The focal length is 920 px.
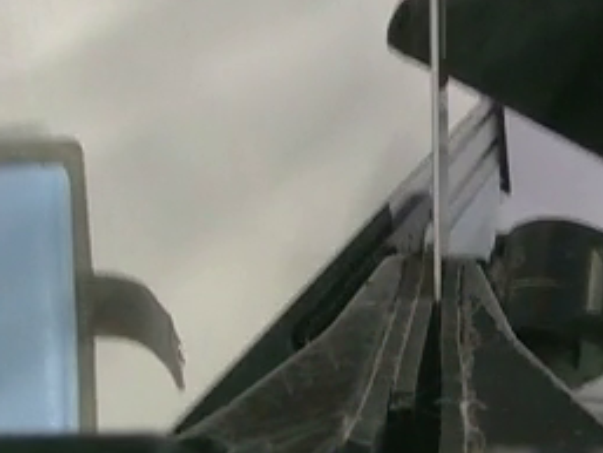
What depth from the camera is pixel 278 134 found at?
0.430 m

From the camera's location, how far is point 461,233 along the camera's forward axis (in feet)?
2.292

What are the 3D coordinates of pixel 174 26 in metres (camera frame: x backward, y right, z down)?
(-0.353, -0.046, -0.075)

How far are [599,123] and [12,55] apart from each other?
17.2 centimetres

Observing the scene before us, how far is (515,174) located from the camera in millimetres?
811

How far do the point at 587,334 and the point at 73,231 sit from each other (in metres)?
0.264

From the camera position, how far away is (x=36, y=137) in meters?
0.293

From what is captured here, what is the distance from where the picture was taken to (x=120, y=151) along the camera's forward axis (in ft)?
1.080

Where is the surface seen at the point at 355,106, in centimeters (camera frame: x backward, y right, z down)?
(-50.8, 3.1, -6.6)

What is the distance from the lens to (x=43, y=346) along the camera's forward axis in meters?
0.283

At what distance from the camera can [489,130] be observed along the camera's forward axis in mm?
752

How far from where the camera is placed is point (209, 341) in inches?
15.25

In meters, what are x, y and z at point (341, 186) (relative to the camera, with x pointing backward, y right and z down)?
(-0.496, 0.022, -0.022)

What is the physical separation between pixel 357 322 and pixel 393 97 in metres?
0.457

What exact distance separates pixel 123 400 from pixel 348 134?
0.213 meters

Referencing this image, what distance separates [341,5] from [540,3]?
0.882 ft

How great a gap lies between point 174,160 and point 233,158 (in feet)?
0.136

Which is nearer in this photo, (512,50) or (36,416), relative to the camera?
(512,50)

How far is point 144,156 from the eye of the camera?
0.341m
